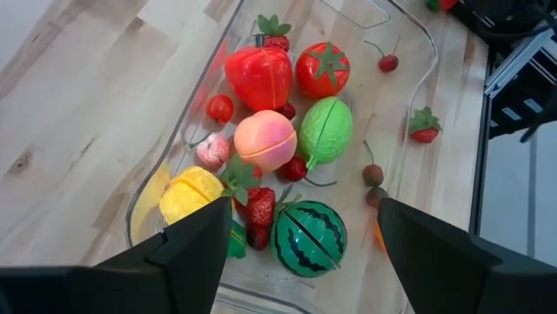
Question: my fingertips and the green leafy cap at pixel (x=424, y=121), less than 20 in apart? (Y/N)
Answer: Y

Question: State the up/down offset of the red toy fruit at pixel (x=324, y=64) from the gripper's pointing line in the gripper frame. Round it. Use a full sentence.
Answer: In the gripper's frame, the red toy fruit at pixel (x=324, y=64) sits relative to its pointing line, up or down, at 2 in up.

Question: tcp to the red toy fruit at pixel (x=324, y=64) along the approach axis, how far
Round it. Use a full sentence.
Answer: Moving straight along its axis, the tool tip reaches the level of the red toy fruit at pixel (x=324, y=64) after 7 in.

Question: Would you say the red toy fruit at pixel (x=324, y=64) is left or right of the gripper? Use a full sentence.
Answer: Aligning the TCP with the red toy fruit at pixel (x=324, y=64) requires a shift to the right.

